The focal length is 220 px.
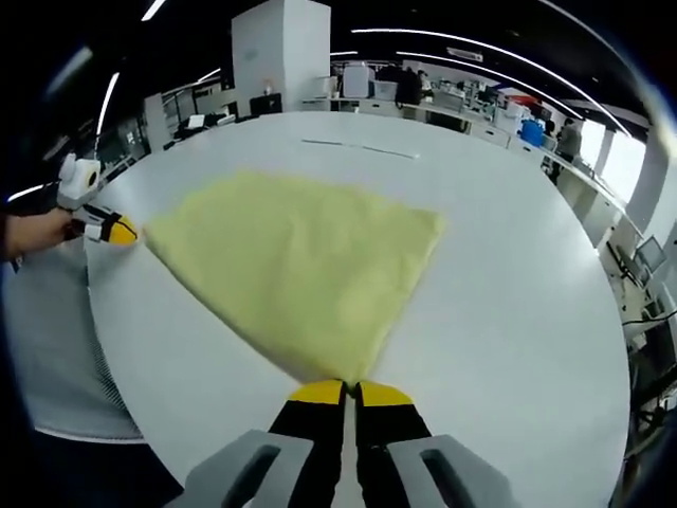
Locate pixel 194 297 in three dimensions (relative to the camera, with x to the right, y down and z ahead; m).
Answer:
(-0.143, 0.023, 0.173)

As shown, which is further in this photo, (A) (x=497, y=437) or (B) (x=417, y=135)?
(B) (x=417, y=135)

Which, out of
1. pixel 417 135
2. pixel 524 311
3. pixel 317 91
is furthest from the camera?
pixel 317 91

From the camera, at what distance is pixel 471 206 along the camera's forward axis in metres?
0.28

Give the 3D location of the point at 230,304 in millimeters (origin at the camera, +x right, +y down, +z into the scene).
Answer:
(-98, 26, 169)

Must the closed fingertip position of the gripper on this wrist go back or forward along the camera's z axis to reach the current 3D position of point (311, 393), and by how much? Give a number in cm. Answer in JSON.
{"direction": "back", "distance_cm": 3.6}

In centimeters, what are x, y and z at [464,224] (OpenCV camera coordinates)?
(14.5, -6.0, 24.5)

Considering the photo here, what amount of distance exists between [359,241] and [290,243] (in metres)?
0.07

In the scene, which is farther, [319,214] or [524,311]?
[319,214]

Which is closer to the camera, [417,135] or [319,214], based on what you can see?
[319,214]

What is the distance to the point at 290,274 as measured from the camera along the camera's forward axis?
0.624 feet

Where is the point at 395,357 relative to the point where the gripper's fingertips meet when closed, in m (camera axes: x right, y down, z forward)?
(0.021, 0.002, 0.015)

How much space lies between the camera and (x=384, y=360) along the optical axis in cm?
14.1

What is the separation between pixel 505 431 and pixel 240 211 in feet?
1.16

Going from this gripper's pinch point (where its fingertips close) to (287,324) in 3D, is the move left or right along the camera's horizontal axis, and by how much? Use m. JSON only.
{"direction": "left", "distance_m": 0.056}

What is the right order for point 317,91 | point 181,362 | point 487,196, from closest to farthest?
1. point 181,362
2. point 487,196
3. point 317,91

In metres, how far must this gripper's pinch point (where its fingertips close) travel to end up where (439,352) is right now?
0.06

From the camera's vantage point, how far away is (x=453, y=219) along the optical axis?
0.25 metres

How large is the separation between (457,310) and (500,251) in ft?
0.38

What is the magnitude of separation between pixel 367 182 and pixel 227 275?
0.23 meters

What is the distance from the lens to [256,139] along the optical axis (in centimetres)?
55.9

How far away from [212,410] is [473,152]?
2.379 feet

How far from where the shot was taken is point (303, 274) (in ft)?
0.62

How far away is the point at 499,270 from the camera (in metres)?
0.20

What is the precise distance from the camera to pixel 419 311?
0.17 m

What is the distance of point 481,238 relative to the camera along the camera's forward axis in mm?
229

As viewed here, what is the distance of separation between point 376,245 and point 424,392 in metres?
0.14
